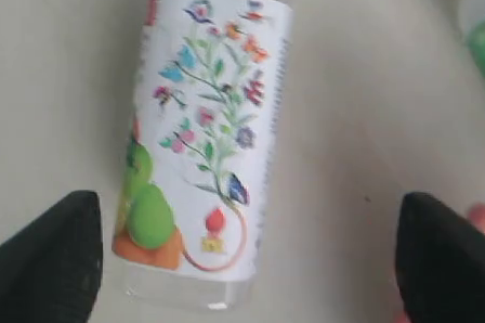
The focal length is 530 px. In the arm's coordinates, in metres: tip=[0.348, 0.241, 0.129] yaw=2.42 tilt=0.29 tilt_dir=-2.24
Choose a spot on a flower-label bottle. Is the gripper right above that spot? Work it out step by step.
Flower-label bottle: at (206, 136)
Spot straight below the gripper: (246, 149)
Gap right in the image ≈ -0.015 m
Gap up in the image ≈ 0.005 m
Image right, in the arm's axes = (cos(yaw), sin(yaw)) = (cos(2.42), sin(2.42)) = (-0.751, 0.661)
Image up, in the arm's axes = (-sin(yaw), cos(yaw)) = (-0.661, -0.751)
Move = gap right * image right + gap up * image up = -0.015 * (-0.751, 0.661) + 0.005 * (-0.661, -0.751) = (0.008, -0.014) m
Target = tip + move = (0.348, 0.241) + (0.008, -0.014) = (0.356, 0.227) m
Length of the move = sqrt(0.008^2 + (-0.014)^2) = 0.016 m
Lined up (within 0.02 m)? 0.016 < 0.02, so yes
